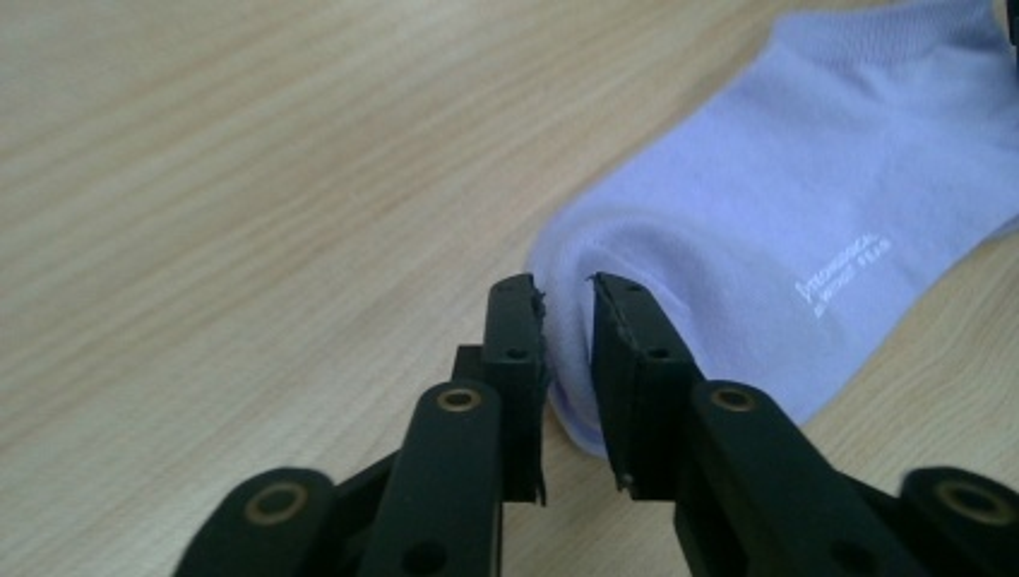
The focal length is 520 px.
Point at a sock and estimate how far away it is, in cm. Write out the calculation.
Pixel: (808, 200)
Edges: (692, 118), (882, 338)
Apparent size = √((882 − 692)² + (338 − 118)²) = 291 px
True size ≈ 8.4 cm
Depth = focal length × true size ÷ apparent size = 520 × 8.4 ÷ 291 = 15.0 cm
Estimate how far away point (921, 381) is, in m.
0.14
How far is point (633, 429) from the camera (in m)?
0.08
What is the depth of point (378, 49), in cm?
16.8
